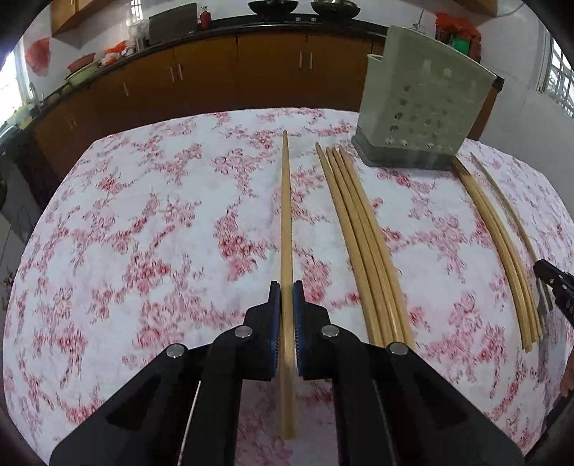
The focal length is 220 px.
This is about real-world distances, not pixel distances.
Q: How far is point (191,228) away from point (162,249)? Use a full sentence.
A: distance from point (191,228) to point (162,249) is roughly 2.7 centimetres
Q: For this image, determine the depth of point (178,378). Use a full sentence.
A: The distance between the lens and point (178,378) is 4.8 centimetres.
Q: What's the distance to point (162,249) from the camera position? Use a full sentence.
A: The photo places point (162,249) at a depth of 14.4 centimetres.
